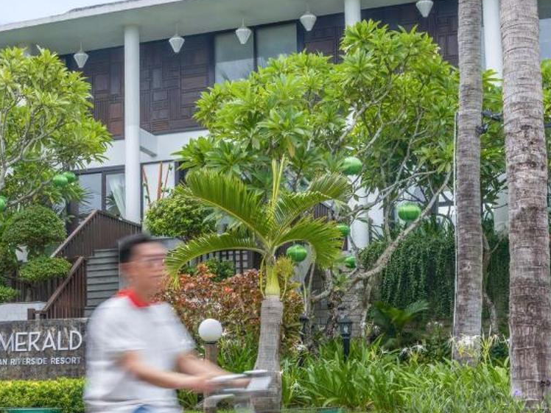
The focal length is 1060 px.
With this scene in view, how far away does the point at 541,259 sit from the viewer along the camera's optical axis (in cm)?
837

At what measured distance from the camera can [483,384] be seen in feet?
30.7

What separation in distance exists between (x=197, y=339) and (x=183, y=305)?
541mm

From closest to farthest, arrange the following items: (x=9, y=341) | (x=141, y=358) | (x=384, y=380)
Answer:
(x=141, y=358), (x=384, y=380), (x=9, y=341)

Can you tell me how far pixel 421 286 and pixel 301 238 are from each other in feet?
25.6

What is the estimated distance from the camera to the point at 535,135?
27.9ft

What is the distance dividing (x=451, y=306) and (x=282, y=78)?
19.2 ft

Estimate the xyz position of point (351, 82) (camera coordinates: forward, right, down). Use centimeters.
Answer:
(1743, 119, -198)

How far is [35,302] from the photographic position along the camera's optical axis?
2066 centimetres

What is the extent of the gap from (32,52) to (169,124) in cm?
422

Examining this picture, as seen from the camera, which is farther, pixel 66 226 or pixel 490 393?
pixel 66 226

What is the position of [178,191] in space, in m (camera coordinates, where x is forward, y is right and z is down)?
(20.62, -1.89, -0.30)

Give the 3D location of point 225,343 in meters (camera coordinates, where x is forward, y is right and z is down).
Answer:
(14.80, -0.70, 1.92)

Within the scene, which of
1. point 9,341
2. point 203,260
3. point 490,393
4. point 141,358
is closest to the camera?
point 141,358

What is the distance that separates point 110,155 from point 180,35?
3541mm

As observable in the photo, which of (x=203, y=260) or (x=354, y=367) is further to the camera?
(x=203, y=260)

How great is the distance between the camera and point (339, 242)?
13.3m

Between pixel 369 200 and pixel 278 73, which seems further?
pixel 369 200

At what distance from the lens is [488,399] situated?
839 cm

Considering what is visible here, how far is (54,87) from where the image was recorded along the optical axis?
71.7 ft

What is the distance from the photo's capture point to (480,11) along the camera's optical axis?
43.3 feet

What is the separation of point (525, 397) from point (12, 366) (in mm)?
9631

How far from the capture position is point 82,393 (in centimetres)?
1463
